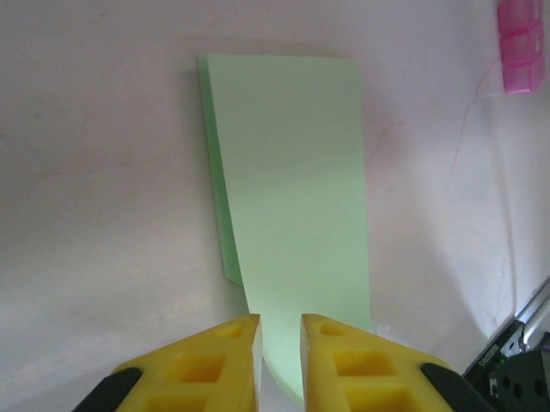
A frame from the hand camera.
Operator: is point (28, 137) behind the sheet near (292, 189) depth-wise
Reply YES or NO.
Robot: NO.
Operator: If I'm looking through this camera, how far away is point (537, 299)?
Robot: 49.4 cm or so.
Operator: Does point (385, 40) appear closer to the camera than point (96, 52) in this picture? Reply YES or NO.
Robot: NO.
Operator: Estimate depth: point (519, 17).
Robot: Somewhere near 30.1 cm.
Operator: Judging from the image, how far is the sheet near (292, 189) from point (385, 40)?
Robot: Somewhere around 11.8 cm.
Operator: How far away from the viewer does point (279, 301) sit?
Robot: 18.2 cm.
